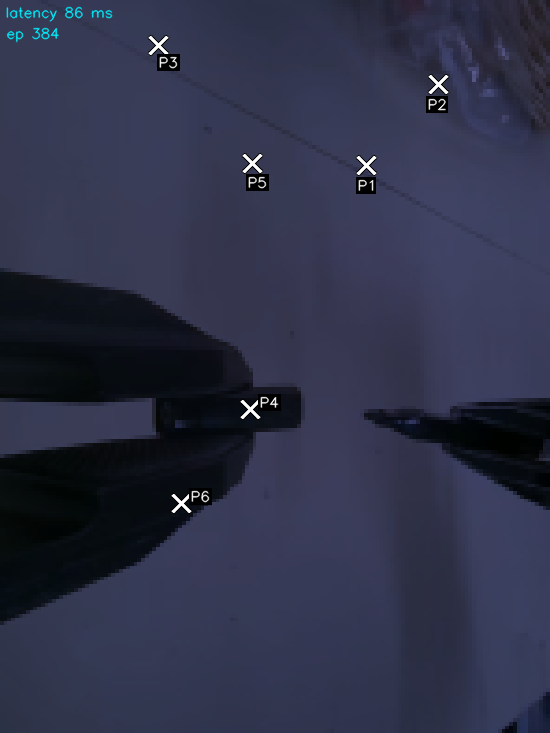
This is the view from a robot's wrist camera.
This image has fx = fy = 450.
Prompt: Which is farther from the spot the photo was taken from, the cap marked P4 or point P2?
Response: Point P2.

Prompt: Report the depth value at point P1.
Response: About 29.7 centimeters.

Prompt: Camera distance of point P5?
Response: About 23.8 centimeters.

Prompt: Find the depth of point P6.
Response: About 7.1 centimeters.

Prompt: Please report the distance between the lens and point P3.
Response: About 21.0 centimeters.

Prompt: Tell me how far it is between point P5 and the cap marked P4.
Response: About 18.4 centimeters.

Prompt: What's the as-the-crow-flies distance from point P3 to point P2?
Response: About 25.5 centimeters.

